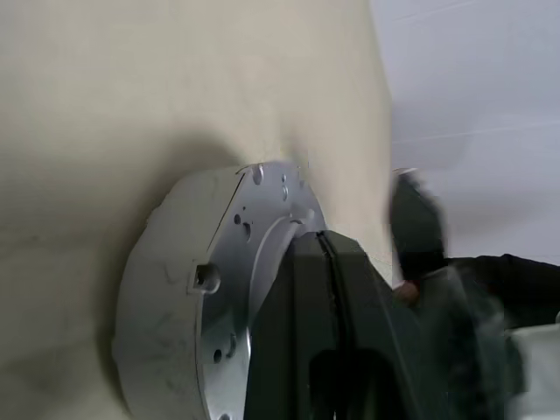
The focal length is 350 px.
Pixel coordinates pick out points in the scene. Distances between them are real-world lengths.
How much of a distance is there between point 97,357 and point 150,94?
0.07 meters

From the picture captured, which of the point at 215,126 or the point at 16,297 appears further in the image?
the point at 215,126

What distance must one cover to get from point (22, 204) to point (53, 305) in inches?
0.84

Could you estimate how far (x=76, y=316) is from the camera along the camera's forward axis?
2.90 inches

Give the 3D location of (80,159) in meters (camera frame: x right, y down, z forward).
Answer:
(-0.044, -0.012, 0.076)

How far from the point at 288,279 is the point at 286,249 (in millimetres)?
23

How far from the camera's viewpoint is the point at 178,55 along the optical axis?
0.11 meters

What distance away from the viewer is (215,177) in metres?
0.10

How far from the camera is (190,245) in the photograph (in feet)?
0.26

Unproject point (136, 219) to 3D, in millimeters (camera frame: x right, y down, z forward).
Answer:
(-38, 2, 91)

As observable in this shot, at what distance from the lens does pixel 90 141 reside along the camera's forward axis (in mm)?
79

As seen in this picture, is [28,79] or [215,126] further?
[215,126]

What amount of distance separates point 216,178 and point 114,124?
0.03 m

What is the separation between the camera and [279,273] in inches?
2.93

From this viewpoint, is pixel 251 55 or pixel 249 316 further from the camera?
pixel 251 55

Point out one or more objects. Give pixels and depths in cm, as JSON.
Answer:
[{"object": "grey lid", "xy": [228, 289], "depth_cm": 8.3}]

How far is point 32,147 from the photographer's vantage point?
0.07m

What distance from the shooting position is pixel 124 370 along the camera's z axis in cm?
7.7
